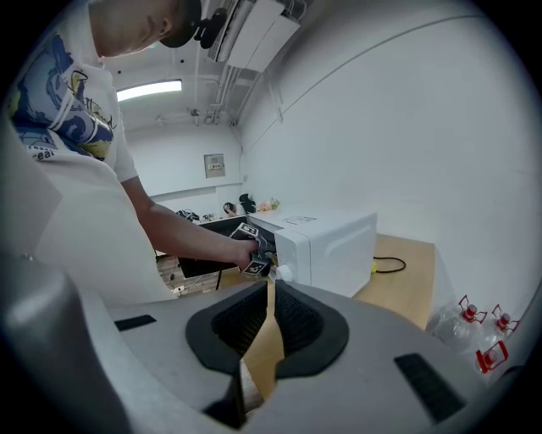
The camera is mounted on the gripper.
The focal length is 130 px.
The depth of point (218, 138) is 2.62 metres.
The 3D distance between point (169, 180) and point (163, 189) comes to 0.23 metres.
The camera sees point (200, 273) at a depth of 0.52 metres.
